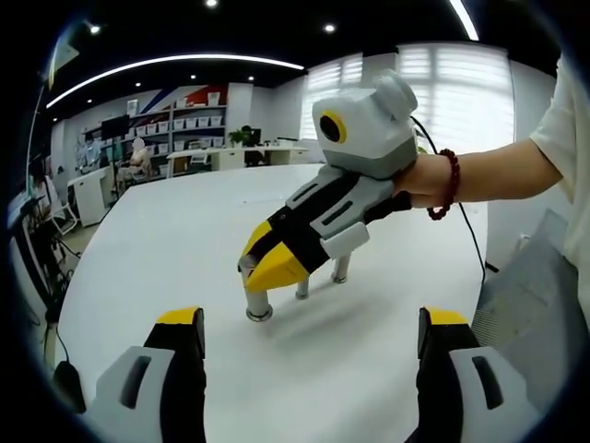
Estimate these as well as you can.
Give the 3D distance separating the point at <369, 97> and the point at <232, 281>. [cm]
26.6
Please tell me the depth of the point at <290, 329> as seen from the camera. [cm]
19.4
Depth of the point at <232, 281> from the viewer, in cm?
25.4
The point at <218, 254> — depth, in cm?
30.7
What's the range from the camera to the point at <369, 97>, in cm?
10.8
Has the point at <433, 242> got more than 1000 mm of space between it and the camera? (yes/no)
No
